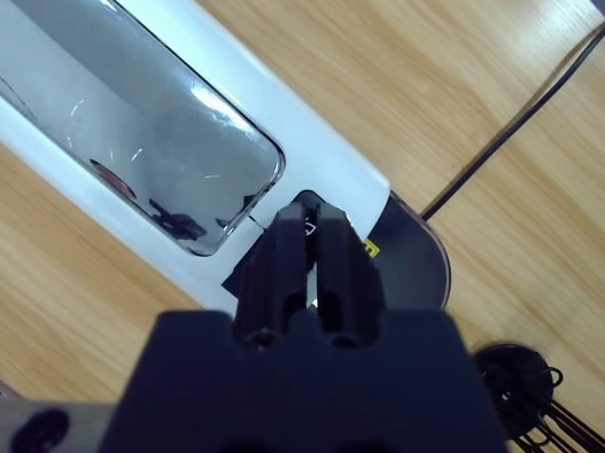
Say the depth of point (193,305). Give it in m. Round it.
0.35
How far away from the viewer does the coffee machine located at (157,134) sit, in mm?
122
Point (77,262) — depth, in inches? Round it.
13
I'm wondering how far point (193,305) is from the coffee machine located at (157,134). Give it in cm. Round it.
26
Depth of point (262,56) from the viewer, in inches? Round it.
13
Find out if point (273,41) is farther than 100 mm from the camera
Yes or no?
Yes
